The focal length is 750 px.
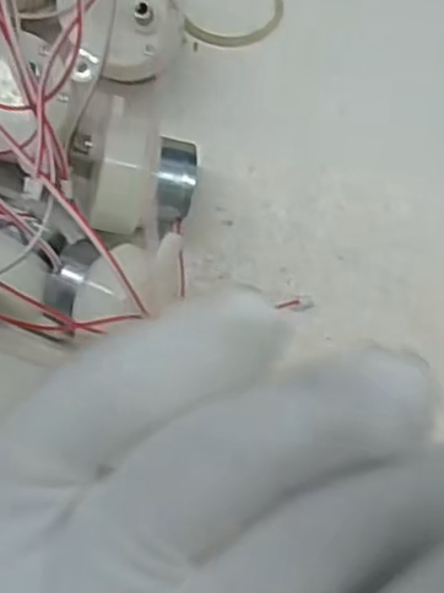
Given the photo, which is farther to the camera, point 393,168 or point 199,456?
point 393,168

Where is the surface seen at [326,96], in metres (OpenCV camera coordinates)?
(0.032, -0.060, 0.231)

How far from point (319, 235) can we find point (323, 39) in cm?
5.9

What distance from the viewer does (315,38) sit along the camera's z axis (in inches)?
9.14

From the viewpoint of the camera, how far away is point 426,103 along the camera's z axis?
0.230 meters

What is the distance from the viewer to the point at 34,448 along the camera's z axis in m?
0.130

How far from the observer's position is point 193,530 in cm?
12.2

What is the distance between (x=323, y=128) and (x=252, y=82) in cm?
2.5

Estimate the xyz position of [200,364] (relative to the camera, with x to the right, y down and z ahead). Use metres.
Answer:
(-0.004, 0.011, 0.127)

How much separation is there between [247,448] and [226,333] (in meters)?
0.020

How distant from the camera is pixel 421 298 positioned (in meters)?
0.225

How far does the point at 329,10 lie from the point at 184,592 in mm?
180

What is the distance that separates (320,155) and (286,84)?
2.4cm

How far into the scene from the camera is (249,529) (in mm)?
120

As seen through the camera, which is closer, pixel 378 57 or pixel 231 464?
pixel 231 464

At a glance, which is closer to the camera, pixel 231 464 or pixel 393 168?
pixel 231 464

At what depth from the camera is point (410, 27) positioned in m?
0.232

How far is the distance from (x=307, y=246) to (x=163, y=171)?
0.167 feet

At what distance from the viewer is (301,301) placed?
0.223 meters

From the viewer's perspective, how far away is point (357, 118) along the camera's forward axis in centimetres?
23.0

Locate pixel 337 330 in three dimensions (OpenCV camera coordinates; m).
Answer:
(0.035, 0.010, 0.225)
